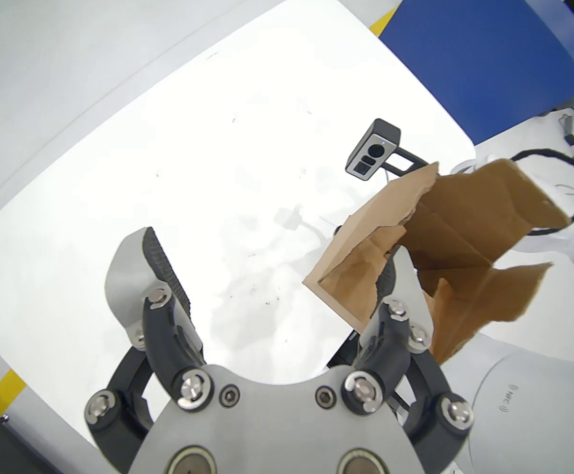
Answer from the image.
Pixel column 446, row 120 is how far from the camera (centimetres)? 55.9 cm
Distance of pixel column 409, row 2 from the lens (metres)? 0.751 m
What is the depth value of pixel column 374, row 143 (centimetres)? 28.5 cm
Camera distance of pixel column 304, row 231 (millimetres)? 439 mm
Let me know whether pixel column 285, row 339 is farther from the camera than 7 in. Yes
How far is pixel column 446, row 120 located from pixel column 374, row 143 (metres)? 0.433 m
